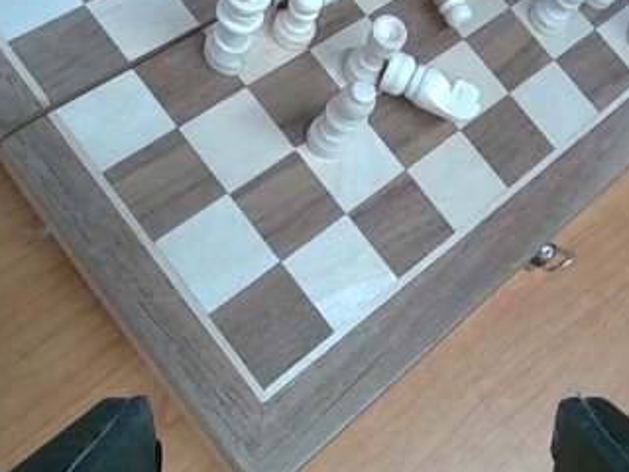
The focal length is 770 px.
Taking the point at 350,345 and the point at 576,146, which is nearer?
the point at 350,345

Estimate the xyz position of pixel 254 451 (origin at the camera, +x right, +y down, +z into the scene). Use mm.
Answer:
(-18, 67, 247)

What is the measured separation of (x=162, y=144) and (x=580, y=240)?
0.597 feet

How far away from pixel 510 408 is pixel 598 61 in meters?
0.154

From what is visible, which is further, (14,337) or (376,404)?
(376,404)

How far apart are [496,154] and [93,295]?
0.526ft

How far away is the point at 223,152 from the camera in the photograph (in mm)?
272

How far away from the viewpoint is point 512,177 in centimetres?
30.1

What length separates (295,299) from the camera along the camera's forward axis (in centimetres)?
26.5

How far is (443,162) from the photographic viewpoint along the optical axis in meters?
0.294

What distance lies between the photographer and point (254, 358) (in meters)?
0.255

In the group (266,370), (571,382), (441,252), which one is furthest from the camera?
(571,382)

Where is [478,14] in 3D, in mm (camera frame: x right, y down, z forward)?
(70, -95, 319)

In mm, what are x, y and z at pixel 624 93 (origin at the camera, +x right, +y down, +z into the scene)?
(136, -63, 328)

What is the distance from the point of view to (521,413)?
0.300 meters

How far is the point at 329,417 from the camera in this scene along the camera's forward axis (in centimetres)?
25.6

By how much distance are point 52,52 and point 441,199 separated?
5.90 inches

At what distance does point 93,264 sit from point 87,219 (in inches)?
0.60

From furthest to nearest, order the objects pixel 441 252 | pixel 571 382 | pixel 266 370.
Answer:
pixel 571 382
pixel 441 252
pixel 266 370

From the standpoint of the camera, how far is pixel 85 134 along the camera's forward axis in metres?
0.262

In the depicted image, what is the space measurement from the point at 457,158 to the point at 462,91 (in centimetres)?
2.7

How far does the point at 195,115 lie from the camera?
274 millimetres

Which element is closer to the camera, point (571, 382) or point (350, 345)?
point (350, 345)
